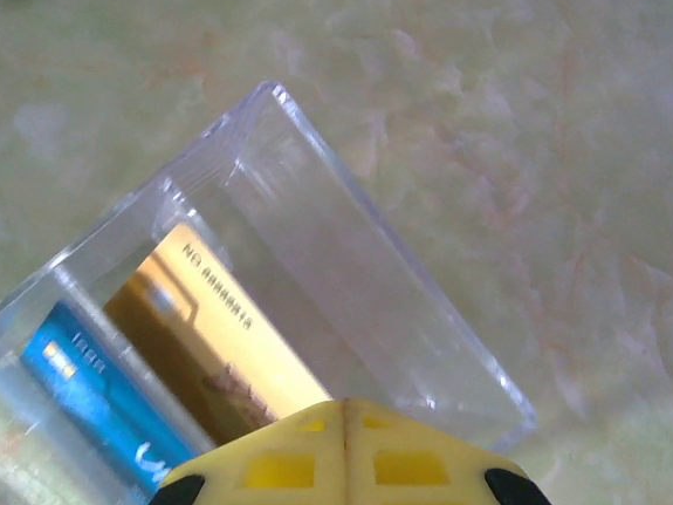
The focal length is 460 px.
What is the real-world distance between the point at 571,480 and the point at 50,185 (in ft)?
0.730

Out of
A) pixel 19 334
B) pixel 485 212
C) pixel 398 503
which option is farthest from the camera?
pixel 485 212

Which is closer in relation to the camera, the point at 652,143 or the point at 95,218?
the point at 95,218

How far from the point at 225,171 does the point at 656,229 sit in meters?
0.173

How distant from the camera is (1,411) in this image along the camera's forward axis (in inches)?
5.96

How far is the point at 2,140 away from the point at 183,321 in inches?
3.85

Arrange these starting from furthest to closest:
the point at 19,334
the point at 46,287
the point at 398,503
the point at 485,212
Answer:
the point at 485,212 → the point at 19,334 → the point at 46,287 → the point at 398,503

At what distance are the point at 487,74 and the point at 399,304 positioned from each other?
0.096 meters

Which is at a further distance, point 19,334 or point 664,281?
point 664,281

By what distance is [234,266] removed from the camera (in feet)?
0.529

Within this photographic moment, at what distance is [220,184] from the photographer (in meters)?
0.161

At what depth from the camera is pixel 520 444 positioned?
0.578ft

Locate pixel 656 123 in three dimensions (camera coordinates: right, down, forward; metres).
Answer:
(0.132, -0.053, 0.186)

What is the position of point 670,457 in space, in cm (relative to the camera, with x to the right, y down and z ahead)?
(13.5, 8.3, 18.5)

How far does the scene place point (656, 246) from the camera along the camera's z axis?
18.5 centimetres

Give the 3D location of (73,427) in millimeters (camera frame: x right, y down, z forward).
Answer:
(-84, 56, 145)

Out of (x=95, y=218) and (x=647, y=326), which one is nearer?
(x=95, y=218)

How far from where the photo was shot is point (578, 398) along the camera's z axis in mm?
180

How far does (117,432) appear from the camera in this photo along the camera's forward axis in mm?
131

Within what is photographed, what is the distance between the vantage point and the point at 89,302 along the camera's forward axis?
0.110 meters

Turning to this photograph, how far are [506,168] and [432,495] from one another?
0.144 metres

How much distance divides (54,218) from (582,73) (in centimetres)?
20.7

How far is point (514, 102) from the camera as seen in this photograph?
0.177 m
